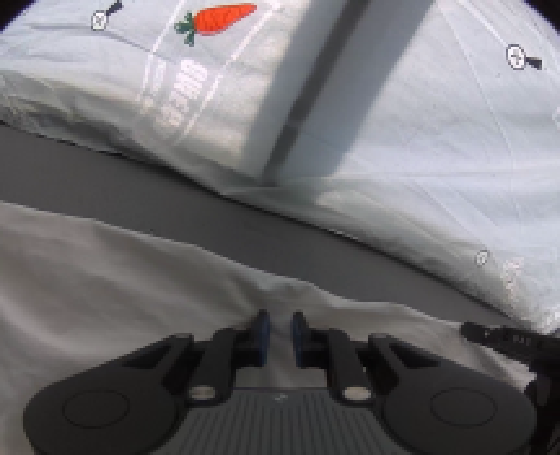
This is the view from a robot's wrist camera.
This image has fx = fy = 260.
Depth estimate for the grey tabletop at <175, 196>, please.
0.211 m.
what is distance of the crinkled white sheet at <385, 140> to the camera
0.200 m.
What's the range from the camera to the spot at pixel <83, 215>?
0.159 m.
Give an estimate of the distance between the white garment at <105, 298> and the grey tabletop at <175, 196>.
0.117 m.
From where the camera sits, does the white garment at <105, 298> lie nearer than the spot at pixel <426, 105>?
Yes.
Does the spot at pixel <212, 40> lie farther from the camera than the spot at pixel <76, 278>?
Yes.
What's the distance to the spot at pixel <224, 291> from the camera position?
0.148 m.
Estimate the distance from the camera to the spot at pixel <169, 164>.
0.219 m.
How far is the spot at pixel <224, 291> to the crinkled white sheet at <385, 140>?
0.182 m.
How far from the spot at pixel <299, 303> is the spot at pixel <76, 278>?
0.139 m.
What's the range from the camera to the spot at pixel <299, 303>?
0.158 m.
